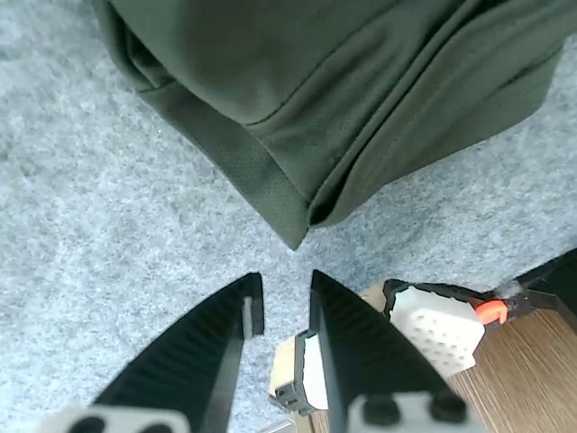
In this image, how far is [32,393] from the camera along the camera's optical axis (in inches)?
8.24

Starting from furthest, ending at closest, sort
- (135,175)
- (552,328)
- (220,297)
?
(552,328)
(135,175)
(220,297)

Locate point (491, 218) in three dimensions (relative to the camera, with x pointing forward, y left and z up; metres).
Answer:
(0.193, -0.097, 0.000)

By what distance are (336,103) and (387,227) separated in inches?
2.82

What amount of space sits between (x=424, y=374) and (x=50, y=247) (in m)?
0.138

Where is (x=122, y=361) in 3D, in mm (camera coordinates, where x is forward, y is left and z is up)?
(206, 83, -72)

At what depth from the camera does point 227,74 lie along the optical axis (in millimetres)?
118

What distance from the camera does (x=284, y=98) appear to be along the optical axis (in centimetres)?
12.6

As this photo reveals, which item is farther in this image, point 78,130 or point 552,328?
point 552,328

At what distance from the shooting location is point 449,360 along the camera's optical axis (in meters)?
0.240

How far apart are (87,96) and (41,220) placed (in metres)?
0.052

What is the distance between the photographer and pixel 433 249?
199 mm

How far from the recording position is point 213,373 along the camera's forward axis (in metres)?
0.088

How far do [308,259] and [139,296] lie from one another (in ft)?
0.252

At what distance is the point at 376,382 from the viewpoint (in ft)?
0.281

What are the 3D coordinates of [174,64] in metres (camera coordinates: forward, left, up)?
(0.113, 0.031, 0.043)

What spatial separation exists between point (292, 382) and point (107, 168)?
0.175m

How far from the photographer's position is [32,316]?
0.175 metres

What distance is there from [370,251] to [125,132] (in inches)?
4.62

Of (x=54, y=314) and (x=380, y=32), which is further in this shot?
(x=54, y=314)

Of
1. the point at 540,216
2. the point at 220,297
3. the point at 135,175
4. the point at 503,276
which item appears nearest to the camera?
the point at 220,297

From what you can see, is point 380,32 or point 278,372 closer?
point 380,32

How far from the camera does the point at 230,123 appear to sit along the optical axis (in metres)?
0.134
